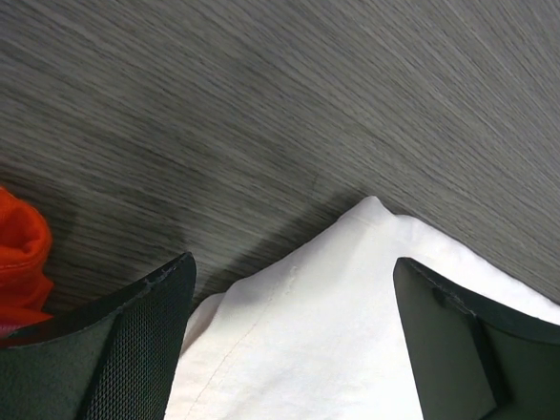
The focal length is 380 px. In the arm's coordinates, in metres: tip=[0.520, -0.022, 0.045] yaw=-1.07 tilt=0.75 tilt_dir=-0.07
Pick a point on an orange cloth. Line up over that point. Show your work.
Orange cloth: at (26, 286)
Going straight down, the gripper lands at: (270, 241)
Error right in the image ≈ -0.093 m
Error up in the image ≈ 0.002 m
Image right, in the arm's axes = (cos(yaw), sin(yaw)) = (cos(-1.07), sin(-1.07)) = (0.480, -0.877)
Image up, in the arm's axes = (-sin(yaw), cos(yaw)) = (0.877, 0.480)
Move = error right × image right + error up × image up = -0.093 × (0.480, -0.877) + 0.002 × (0.877, 0.480) = (-0.043, 0.083) m
Goal = tip + move = (0.520, -0.022) + (-0.043, 0.083) = (0.477, 0.061) m
Length of the move = √((-0.043)² + 0.083²) = 0.093 m
Lined up already (within 0.02 m)? 0.093 ≥ 0.02, so no
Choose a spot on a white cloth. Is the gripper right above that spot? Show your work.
White cloth: at (298, 357)
Going straight down, the gripper lands at: (270, 241)
Error right in the image ≈ 0.015 m
Error up in the image ≈ -0.069 m
Image right, in the arm's axes = (cos(yaw), sin(yaw)) = (cos(-1.07), sin(-1.07)) = (0.480, -0.877)
Image up, in the arm's axes = (-sin(yaw), cos(yaw)) = (0.877, 0.480)
Move = error right × image right + error up × image up = 0.015 × (0.480, -0.877) + (-0.069) × (0.877, 0.480) = (-0.053, -0.046) m
Goal = tip + move = (0.520, -0.022) + (-0.053, -0.046) = (0.467, -0.068) m
Length of the move = √((-0.053)² + (-0.046)²) = 0.070 m
Lined up (within 0.02 m)? 0.070 ≥ 0.02, so no
